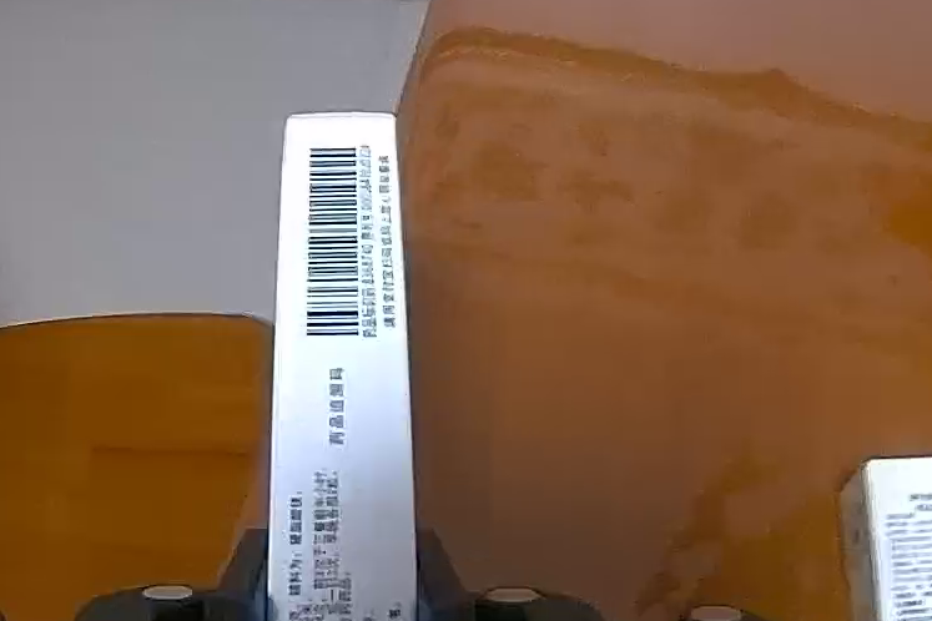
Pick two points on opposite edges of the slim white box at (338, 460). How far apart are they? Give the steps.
Real size ≈ 1.9 cm
Opposite edges: (270, 460), (414, 460)
Size in pixels = 414 - 270 = 144 px
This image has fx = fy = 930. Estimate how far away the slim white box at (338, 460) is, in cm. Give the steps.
Distance = focal length * real size / size in pixels = 930 * 1.9 / 144 = 12.3 cm
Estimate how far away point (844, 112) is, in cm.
23.9
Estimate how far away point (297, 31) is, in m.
1.297
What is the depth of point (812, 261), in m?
0.217
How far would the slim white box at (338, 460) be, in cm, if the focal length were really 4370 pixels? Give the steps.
Distance = focal length * real size / size in pixels = 4370 * 1.9 / 144 = 57.7 cm
